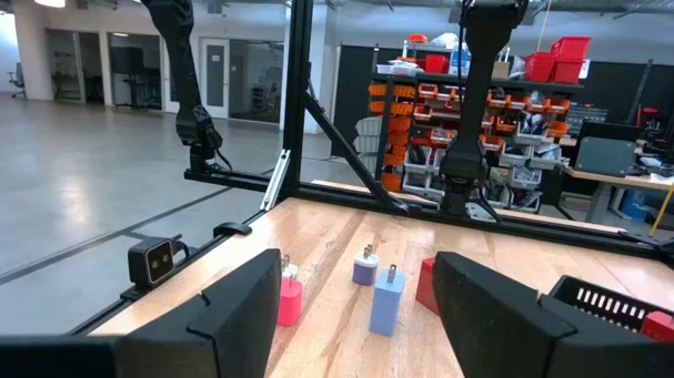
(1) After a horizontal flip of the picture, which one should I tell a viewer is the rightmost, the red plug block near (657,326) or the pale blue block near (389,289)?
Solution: The pale blue block.
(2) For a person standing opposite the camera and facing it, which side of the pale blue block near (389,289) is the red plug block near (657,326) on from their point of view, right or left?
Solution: Left.
